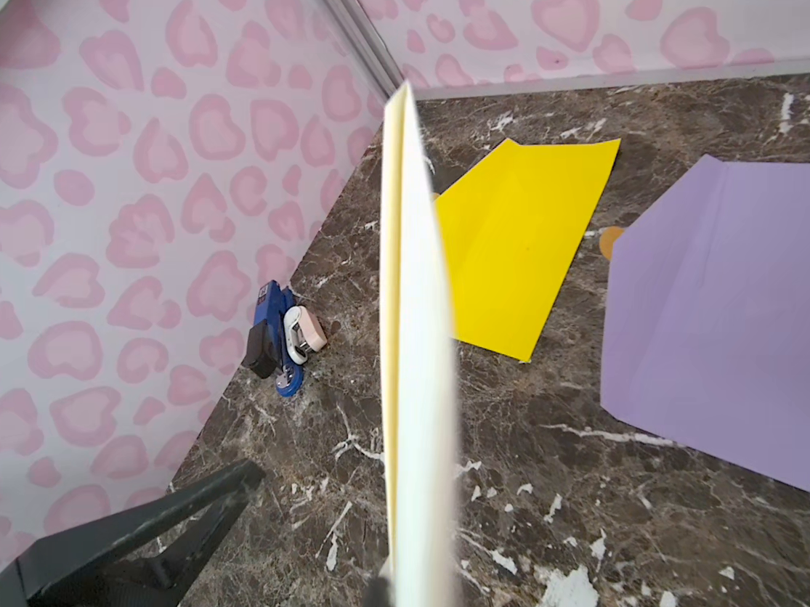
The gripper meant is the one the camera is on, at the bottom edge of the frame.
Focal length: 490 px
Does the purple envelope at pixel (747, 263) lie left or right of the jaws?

right

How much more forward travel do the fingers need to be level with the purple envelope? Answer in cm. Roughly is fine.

28

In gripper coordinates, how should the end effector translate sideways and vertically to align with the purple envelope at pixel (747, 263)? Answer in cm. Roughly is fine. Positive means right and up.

[26, -3]

